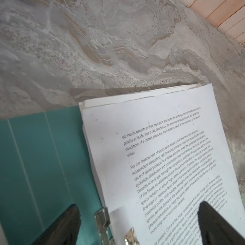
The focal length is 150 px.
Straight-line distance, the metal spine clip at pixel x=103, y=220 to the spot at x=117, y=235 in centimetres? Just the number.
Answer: 1.9
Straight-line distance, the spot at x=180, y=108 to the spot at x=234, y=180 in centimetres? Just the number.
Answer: 16.9
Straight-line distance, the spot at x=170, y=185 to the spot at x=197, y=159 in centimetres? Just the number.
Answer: 6.3
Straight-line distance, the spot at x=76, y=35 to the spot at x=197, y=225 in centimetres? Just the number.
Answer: 23.8
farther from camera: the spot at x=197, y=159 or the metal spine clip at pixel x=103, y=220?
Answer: spot at x=197, y=159
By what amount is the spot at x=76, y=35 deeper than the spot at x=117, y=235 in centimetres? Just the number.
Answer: 2.1
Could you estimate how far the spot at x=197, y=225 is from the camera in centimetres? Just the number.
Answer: 17.0
